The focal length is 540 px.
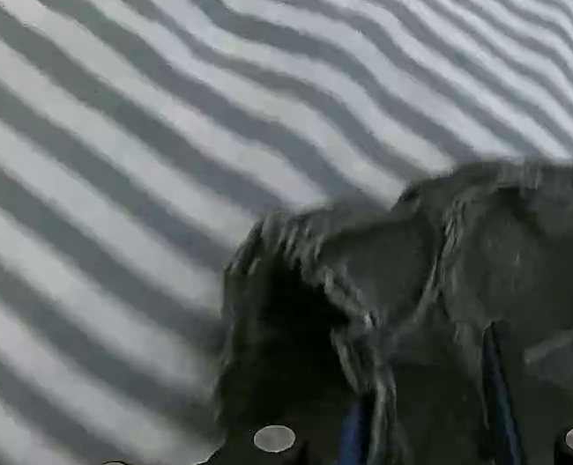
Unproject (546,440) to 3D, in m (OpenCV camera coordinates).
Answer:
(0.038, 0.034, 0.073)

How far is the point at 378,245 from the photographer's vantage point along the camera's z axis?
0.408 feet

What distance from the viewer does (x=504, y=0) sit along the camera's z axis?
198 millimetres

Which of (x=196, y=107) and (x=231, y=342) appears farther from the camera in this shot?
(x=196, y=107)

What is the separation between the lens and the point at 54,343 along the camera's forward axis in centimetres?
11.0

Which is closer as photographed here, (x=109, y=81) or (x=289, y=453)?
(x=289, y=453)

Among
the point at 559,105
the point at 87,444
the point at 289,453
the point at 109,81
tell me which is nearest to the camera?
the point at 289,453

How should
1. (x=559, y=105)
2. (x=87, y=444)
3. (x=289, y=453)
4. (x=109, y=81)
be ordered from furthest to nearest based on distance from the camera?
(x=559, y=105)
(x=109, y=81)
(x=87, y=444)
(x=289, y=453)

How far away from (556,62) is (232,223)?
0.493 feet

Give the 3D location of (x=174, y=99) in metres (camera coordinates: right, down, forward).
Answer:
(-0.031, -0.034, 0.139)

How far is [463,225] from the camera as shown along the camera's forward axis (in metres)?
0.14

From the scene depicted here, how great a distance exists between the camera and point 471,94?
169 millimetres

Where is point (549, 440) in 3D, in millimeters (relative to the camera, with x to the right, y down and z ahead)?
(39, 34, 73)

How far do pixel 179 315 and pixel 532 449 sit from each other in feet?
0.26

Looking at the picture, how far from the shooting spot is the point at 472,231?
5.50 inches

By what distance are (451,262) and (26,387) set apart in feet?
0.35

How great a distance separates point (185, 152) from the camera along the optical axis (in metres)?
0.14

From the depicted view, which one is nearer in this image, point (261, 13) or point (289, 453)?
point (289, 453)

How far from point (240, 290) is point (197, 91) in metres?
0.06

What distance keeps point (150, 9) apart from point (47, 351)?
9.8cm

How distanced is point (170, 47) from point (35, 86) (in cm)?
4.0

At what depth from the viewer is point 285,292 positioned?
0.12 meters

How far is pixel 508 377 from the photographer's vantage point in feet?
0.29
